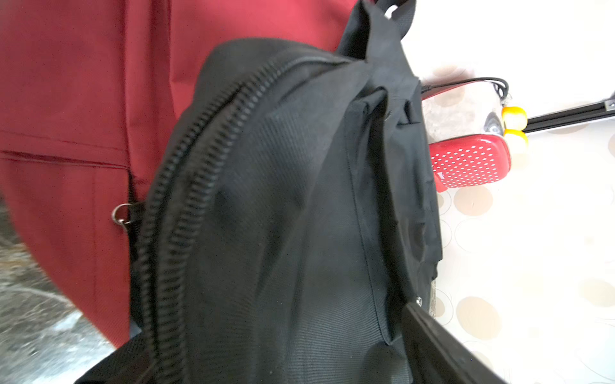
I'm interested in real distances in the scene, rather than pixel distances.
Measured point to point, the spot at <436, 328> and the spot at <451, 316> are 79.0 cm apart.
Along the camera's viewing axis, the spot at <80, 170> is 12.3 cm out.
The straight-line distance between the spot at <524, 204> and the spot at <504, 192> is 5.9 cm.
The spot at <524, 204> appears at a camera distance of 62.9 cm.
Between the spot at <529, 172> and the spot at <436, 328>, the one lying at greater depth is the spot at <529, 172>.
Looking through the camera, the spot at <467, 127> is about 48.3 cm away.
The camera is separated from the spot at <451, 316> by 66.9 cm.
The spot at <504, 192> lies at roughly 67.1 cm from the camera.
